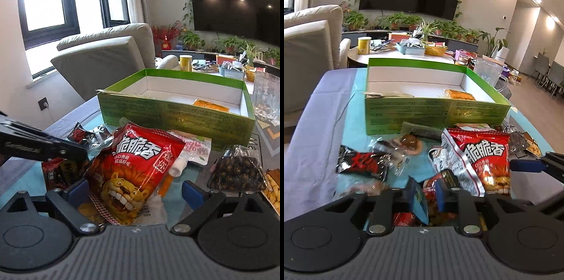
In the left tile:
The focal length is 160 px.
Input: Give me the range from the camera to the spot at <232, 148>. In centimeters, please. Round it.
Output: 18 cm
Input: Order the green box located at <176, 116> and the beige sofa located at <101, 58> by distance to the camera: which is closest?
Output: the green box
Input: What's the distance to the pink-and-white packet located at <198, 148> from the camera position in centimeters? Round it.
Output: 18 cm
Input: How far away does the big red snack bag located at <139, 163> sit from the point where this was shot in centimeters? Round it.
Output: 15 cm
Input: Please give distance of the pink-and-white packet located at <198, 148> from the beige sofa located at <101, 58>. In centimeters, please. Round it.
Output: 71 cm
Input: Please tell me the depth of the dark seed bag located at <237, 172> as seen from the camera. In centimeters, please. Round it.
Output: 16 cm
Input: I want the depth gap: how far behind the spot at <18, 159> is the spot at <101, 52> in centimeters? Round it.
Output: 39 cm
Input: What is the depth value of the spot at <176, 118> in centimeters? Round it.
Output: 23 cm
